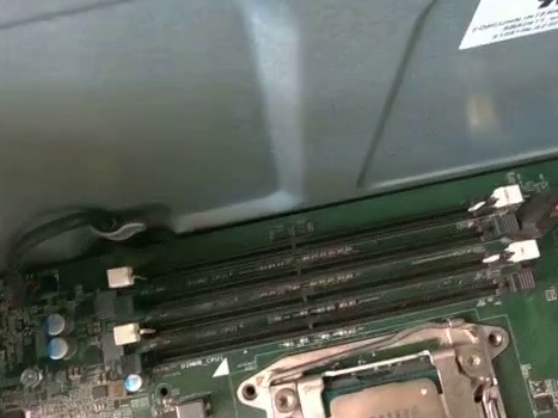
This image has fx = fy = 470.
Query: Distance, the spot at pixel x=504, y=12 to the spot at pixel x=538, y=133 (inches)? A rough figure will do. Say it as you would aloud.
Result: Four inches.
Query: How far back from the lens is the spot at pixel x=500, y=147 (inches)? A rough figure will do. Say it as you would aloud.
Result: Seven inches.
Query: i need the depth for the spot at pixel x=329, y=122
[inches] A rough figure will do. Say it as you would aloud.
Result: Five inches.
